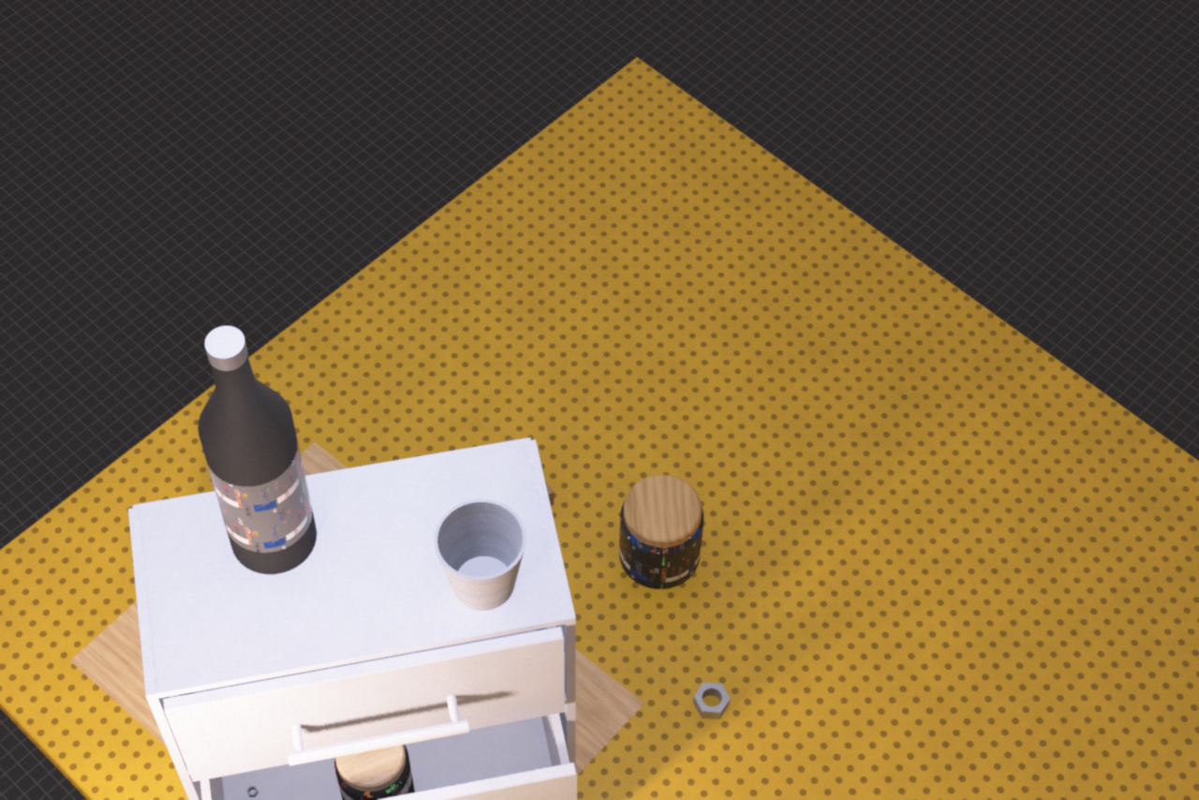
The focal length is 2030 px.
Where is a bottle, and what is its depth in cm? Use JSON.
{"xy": [255, 462], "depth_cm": 162.0}
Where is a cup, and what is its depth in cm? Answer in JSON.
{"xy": [481, 552], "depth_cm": 177.7}
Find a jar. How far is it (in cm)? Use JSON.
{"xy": [660, 532], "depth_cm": 207.1}
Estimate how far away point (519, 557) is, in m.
1.697
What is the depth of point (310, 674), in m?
1.734
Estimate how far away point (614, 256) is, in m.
2.393
